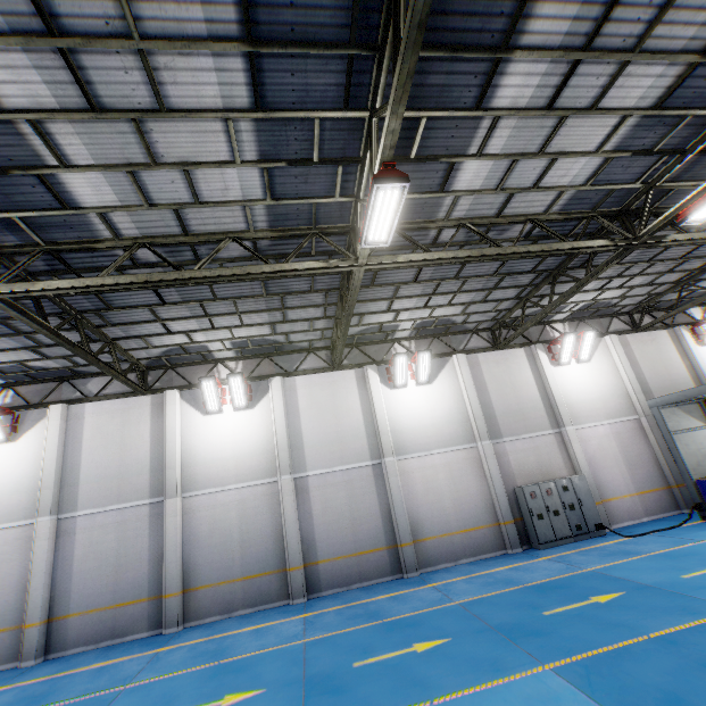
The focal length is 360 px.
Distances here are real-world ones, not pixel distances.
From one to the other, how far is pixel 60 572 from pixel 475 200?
55.2 ft

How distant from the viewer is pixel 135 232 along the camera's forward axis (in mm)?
7886

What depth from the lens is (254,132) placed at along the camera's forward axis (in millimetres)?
6257

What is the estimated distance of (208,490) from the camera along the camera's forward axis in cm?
1319

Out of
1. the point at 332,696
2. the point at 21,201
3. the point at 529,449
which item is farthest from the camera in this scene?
the point at 529,449

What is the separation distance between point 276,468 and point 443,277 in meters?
9.21

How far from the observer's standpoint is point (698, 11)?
5.70 meters

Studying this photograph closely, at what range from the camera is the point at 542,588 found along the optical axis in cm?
942

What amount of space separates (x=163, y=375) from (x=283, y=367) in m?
4.75

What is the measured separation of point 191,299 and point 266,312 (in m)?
2.30

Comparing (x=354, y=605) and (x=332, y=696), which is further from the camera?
(x=354, y=605)

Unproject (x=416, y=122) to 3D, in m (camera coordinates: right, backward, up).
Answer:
(1.15, -6.61, 4.15)

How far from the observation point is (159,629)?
11.5 meters

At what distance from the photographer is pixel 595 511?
548 inches

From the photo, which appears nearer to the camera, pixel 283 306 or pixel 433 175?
pixel 433 175

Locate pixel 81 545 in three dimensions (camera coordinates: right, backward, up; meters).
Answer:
(-9.13, -12.13, -6.46)

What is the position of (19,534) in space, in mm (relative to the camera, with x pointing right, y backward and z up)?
(-11097, -12026, -6069)

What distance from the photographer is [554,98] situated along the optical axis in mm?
6565

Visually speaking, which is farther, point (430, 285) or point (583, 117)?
point (430, 285)

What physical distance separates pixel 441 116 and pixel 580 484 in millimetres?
14183

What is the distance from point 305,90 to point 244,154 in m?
1.56

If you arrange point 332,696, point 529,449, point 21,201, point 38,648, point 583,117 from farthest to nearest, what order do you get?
point 529,449 > point 38,648 > point 583,117 > point 21,201 > point 332,696

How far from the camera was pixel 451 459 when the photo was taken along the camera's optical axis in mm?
14652
